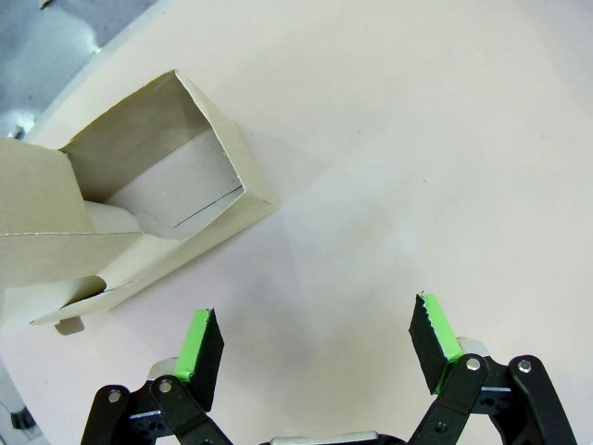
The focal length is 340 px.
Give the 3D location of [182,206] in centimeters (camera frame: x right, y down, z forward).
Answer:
(-9.1, -1.7, 25.7)

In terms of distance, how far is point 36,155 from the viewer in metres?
0.14

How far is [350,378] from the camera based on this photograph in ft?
0.75

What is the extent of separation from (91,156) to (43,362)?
25.1 centimetres

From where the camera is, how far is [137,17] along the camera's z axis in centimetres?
131.8

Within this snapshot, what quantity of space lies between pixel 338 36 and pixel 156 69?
0.17 m

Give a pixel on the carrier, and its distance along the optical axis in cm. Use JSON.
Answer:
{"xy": [149, 198], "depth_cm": 26.1}

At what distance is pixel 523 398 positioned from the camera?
0.07m

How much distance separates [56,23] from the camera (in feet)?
4.75

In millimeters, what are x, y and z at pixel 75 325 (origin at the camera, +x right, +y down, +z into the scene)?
(-208, 93, 259)

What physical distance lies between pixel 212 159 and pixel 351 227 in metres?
0.12

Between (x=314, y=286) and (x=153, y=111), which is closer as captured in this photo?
(x=153, y=111)

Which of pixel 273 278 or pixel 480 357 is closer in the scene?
pixel 480 357

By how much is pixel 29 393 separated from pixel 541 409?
468 millimetres

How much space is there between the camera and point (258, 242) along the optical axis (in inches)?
9.69

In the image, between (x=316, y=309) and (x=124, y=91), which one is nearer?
(x=316, y=309)

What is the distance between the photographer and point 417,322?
0.13 meters

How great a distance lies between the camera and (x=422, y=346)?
121mm
